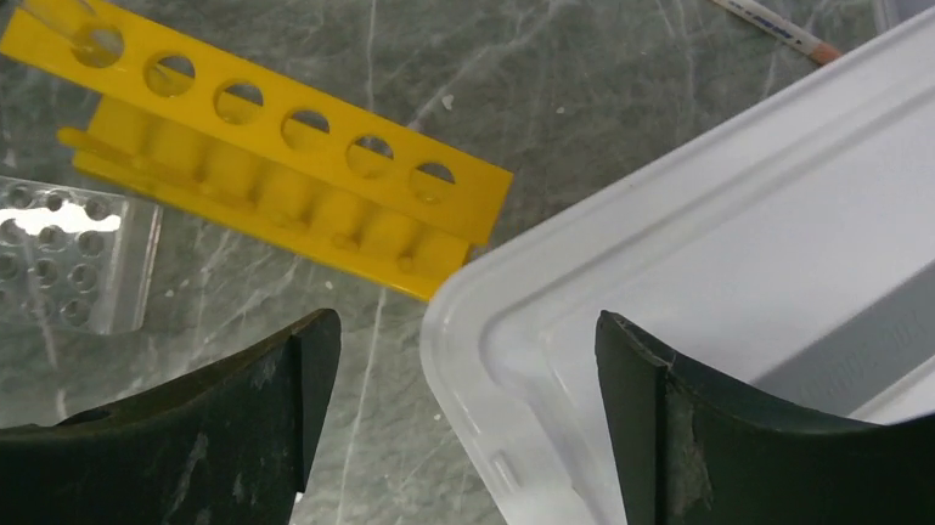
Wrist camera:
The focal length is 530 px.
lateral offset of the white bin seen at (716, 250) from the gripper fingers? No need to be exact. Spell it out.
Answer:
Ninety-four millimetres right
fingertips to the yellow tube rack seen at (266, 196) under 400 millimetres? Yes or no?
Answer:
Yes
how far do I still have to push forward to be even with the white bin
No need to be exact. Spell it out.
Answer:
Fifty-three millimetres
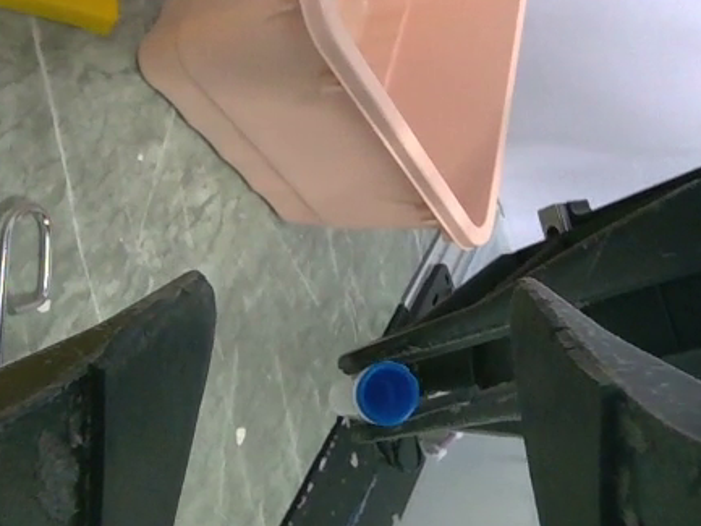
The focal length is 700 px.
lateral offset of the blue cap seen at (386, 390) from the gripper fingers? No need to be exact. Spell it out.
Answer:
Six millimetres right
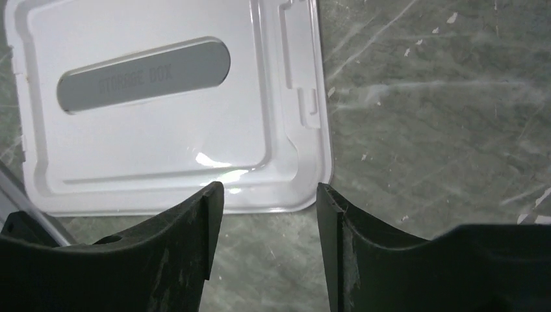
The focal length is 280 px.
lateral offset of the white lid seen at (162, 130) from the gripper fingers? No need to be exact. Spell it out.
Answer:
Eighty-five millimetres left
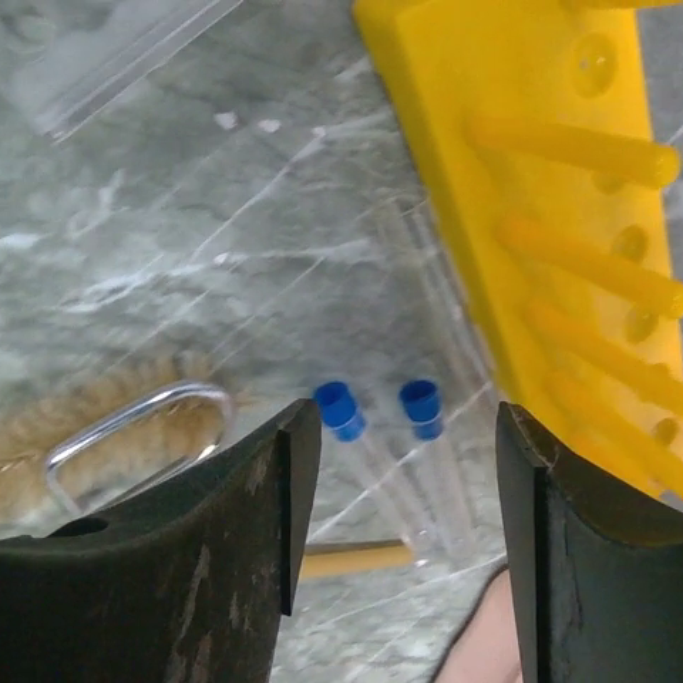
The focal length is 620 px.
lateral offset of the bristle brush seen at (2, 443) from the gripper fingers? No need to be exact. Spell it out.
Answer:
Ninety-nine millimetres left
